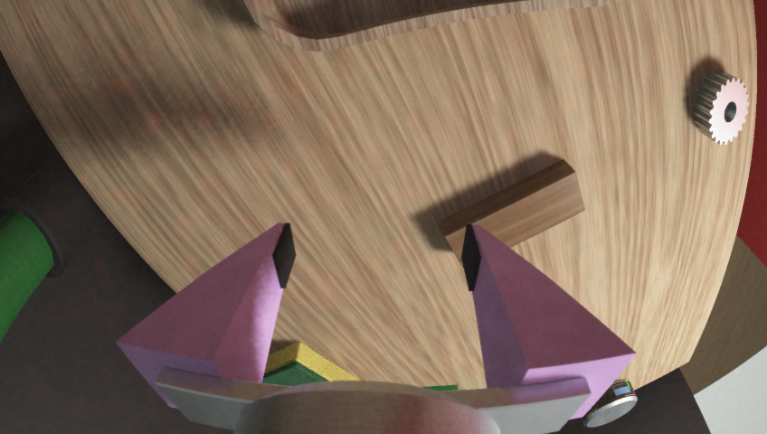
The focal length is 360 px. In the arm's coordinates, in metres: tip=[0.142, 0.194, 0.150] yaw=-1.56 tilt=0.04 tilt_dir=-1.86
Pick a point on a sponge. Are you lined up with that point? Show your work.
Sponge: at (301, 367)
Where the gripper would land: (377, 163)
Error right in the picture: about -0.066 m
Error up in the picture: about -0.169 m
Picture right, in the arm's axes = (cos(yaw), sin(yaw)) = (cos(-1.56), sin(-1.56)) = (0.011, -1.000)
Picture up, in the arm's axes = (-sin(yaw), cos(yaw)) = (1.000, 0.011)
Move = error right * picture right + error up * picture up = -0.066 * (0.011, -1.000) + (-0.169) * (1.000, 0.011) = (-0.170, 0.064) m
New position = tip + move = (0.142, 0.194) + (-0.170, 0.064) = (-0.028, 0.258) m
Length of the move = sqrt((-0.170)^2 + 0.064^2) = 0.182 m
Lined up (within 0.02 m)? 0.182 >= 0.02, so no
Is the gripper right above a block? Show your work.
Block: at (520, 208)
Where the gripper would land: (377, 163)
Error right in the picture: about 0.082 m
Error up in the picture: about -0.021 m
Picture right, in the arm's axes = (cos(yaw), sin(yaw)) = (cos(-1.56), sin(-1.56)) = (0.011, -1.000)
Picture up, in the arm's axes = (-sin(yaw), cos(yaw)) = (1.000, 0.011)
Move = error right * picture right + error up * picture up = 0.082 * (0.011, -1.000) + (-0.021) * (1.000, 0.011) = (-0.020, -0.082) m
New position = tip + move = (0.142, 0.194) + (-0.020, -0.082) = (0.122, 0.112) m
Length of the move = sqrt((-0.020)^2 + (-0.082)^2) = 0.084 m
Lined up (within 0.02 m)? 0.084 >= 0.02, so no
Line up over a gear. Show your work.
Gear: at (715, 104)
Where the gripper would land: (377, 163)
Error right in the picture: about 0.218 m
Error up in the picture: about 0.061 m
Picture right, in the arm's axes = (cos(yaw), sin(yaw)) = (cos(-1.56), sin(-1.56)) = (0.011, -1.000)
Picture up, in the arm's axes = (-sin(yaw), cos(yaw)) = (1.000, 0.011)
Move = error right * picture right + error up * picture up = 0.218 * (0.011, -1.000) + 0.061 * (1.000, 0.011) = (0.063, -0.217) m
New position = tip + move = (0.142, 0.194) + (0.063, -0.217) = (0.205, -0.023) m
Length of the move = sqrt(0.063^2 + (-0.217)^2) = 0.226 m
Lined up before moving (within 0.02 m)? 0.226 >= 0.02, so no
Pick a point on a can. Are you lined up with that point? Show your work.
Can: at (611, 404)
Where the gripper would land: (377, 163)
Error right in the picture: about 0.297 m
Error up in the picture: about -0.313 m
Picture right, in the arm's axes = (cos(yaw), sin(yaw)) = (cos(-1.56), sin(-1.56)) = (0.011, -1.000)
Picture up, in the arm's axes = (-sin(yaw), cos(yaw)) = (1.000, 0.011)
Move = error right * picture right + error up * picture up = 0.297 * (0.011, -1.000) + (-0.313) * (1.000, 0.011) = (-0.310, -0.300) m
New position = tip + move = (0.142, 0.194) + (-0.310, -0.300) = (-0.168, -0.106) m
Length of the move = sqrt((-0.310)^2 + (-0.300)^2) = 0.431 m
Lined up (within 0.02 m)? 0.431 >= 0.02, so no
